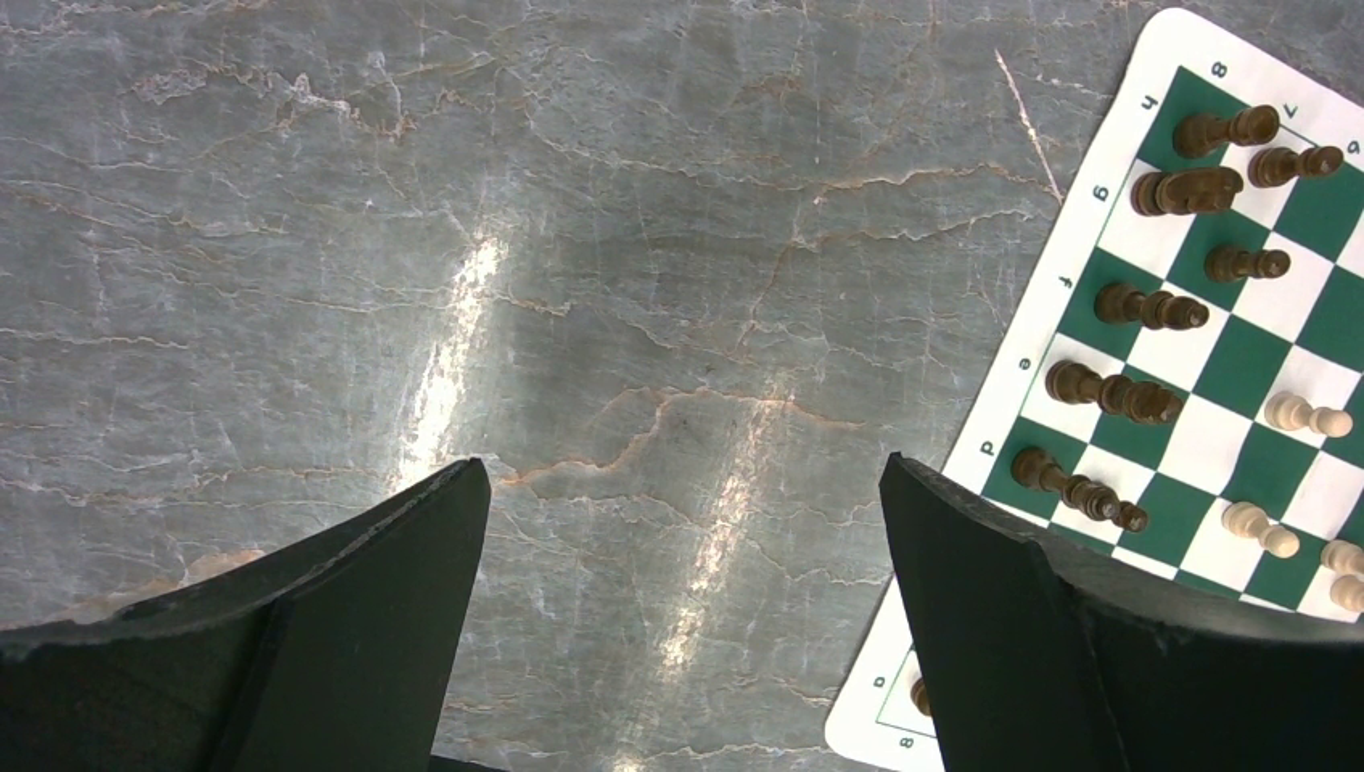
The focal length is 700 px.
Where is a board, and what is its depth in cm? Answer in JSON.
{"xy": [1271, 344], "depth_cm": 29.8}
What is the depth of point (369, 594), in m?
0.092
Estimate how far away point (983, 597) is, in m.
0.101
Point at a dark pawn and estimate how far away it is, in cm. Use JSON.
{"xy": [1166, 312], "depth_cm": 25.1}
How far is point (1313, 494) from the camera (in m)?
0.317
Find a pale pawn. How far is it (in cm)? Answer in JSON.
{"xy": [1247, 523], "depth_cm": 30.6}
